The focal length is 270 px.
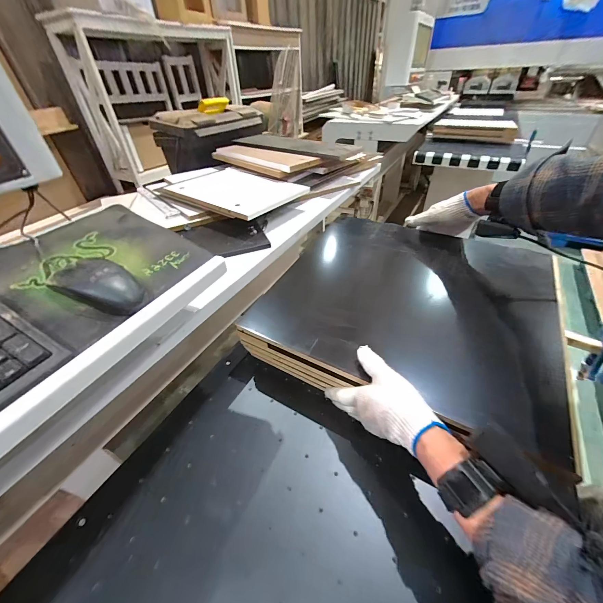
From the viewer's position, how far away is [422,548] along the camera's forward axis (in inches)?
13.36

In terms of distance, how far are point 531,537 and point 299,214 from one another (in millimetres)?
734

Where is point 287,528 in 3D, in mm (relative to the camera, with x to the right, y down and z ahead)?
(-18, 301, 360)

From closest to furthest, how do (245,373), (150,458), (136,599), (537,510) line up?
1. (537,510)
2. (136,599)
3. (150,458)
4. (245,373)

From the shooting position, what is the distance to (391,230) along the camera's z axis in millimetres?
699

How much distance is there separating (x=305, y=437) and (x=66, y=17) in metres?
2.022

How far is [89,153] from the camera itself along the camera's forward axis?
1556 millimetres

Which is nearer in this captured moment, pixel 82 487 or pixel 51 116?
pixel 82 487

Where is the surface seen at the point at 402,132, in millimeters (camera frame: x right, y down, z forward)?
(681, -1138, 1823)

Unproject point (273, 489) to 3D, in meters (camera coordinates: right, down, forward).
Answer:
(-0.040, 0.273, 0.393)

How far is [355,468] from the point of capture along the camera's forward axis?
40.7 centimetres

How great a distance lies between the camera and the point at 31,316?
11.66 inches

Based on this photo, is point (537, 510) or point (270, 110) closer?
point (537, 510)

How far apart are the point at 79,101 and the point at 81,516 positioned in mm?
2145

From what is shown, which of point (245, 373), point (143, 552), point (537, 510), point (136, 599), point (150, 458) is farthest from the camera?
point (245, 373)

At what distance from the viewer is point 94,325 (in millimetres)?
305

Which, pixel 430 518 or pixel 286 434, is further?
pixel 286 434

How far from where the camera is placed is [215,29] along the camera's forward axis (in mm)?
1756

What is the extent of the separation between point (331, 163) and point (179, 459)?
85.8 centimetres

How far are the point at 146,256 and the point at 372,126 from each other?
1967 millimetres

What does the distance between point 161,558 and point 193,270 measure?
374mm

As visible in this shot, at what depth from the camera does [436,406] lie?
14.53 inches

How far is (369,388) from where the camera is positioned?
0.371 meters
